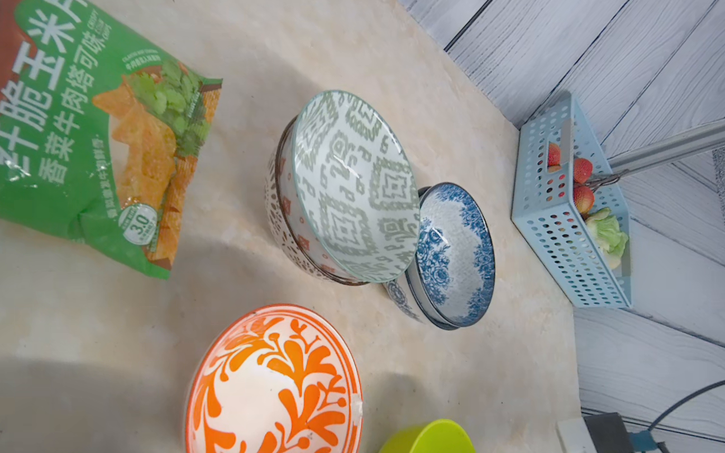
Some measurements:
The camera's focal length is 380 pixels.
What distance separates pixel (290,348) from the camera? Pixel (290,348) sits about 233 millimetres away.
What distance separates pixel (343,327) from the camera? Pixel (343,327) sits about 308 millimetres away.
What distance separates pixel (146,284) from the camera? Pixel (146,284) sits about 201 millimetres away.
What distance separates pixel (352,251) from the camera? Pixel (352,251) sits about 280 millimetres away.
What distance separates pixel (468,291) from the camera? Pixel (468,291) sits about 361 millimetres away.
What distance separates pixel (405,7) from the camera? Pixel (405,7) sits about 511 millimetres away.
